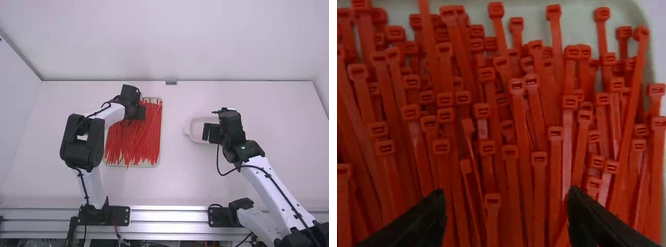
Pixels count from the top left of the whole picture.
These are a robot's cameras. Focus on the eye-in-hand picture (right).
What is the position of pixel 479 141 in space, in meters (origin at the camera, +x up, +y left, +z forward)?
(-0.009, 0.015, 0.114)

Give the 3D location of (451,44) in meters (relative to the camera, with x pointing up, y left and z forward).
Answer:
(0.048, 0.032, 0.118)

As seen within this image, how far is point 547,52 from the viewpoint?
0.421 feet

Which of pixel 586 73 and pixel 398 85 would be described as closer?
pixel 398 85

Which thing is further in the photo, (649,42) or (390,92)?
(649,42)

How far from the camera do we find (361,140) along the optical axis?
0.370 ft

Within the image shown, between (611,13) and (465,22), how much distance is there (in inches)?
4.08

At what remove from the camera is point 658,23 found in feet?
0.496

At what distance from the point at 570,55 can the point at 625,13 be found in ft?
0.199

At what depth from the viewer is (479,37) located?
127 millimetres

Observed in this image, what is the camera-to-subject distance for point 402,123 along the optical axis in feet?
0.374

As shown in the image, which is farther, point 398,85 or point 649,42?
point 649,42

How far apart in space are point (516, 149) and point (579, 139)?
0.133ft

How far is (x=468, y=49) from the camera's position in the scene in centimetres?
12.2

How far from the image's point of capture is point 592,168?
0.412ft

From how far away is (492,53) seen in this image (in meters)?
0.129

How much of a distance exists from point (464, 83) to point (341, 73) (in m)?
0.067

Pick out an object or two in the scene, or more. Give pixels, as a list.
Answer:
- red cable ties [517, 114]
